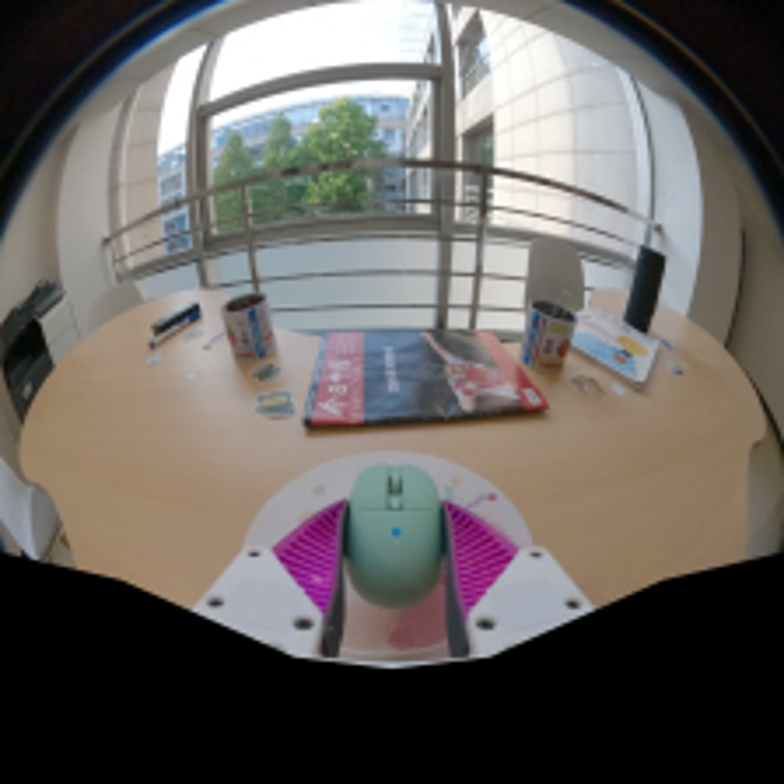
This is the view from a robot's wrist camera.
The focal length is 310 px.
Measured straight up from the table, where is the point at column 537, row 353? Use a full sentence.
Measured up from the table, the point at column 537, row 353 is at 2.8 cm.
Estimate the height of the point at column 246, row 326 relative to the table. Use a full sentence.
The point at column 246, row 326 is 6.1 cm above the table.
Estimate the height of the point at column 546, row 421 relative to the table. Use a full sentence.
Measured up from the table, the point at column 546, row 421 is at 0.0 cm.
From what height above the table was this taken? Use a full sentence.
The lens's height over the table is 23.1 cm.
